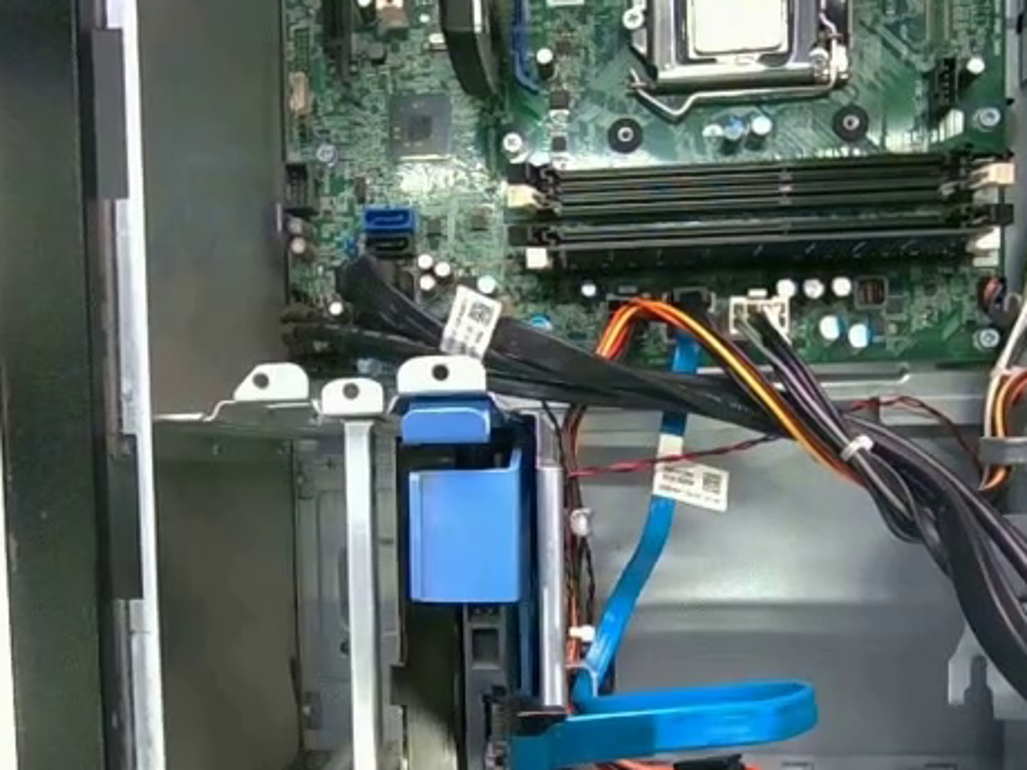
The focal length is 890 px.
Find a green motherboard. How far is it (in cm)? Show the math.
Pixel: (385, 126)
Edge pixels: (289, 158), (985, 158)
Size in the image = 985 - 289 = 696 px
Actual size ≈ 23.6 cm
Depth = focal length · actual size / size in the image = 890 · 23.6 / 696 = 30.2 cm
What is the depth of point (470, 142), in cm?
31.0
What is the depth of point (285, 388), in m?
0.176
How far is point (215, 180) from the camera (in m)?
0.252
